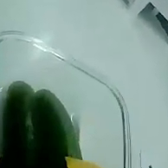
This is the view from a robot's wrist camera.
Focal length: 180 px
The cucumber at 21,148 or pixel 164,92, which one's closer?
cucumber at 21,148
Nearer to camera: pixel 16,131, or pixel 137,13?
pixel 16,131
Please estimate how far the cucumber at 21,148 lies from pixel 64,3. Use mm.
325
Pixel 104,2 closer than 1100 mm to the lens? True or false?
True.
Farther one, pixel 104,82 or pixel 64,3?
pixel 64,3
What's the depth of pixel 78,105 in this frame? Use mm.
225
